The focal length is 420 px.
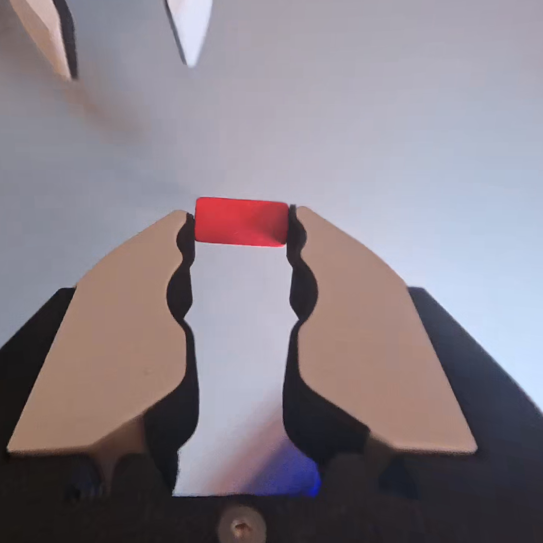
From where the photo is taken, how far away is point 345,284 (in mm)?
97

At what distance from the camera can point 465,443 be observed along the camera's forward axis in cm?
6.7

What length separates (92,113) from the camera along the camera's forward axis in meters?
0.242

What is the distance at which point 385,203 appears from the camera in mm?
292

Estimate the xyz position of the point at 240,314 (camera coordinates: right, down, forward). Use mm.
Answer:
(-22, 28, 282)

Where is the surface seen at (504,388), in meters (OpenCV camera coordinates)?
(0.040, 0.020, 0.076)

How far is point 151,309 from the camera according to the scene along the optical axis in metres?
0.087

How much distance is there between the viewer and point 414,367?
7.8 cm

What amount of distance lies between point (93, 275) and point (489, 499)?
8.5cm

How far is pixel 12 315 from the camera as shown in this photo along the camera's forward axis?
250 millimetres

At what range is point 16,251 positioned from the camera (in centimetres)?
24.5

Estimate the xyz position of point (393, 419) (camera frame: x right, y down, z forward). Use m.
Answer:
(0.019, 0.023, 0.070)

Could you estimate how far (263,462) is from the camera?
0.301m
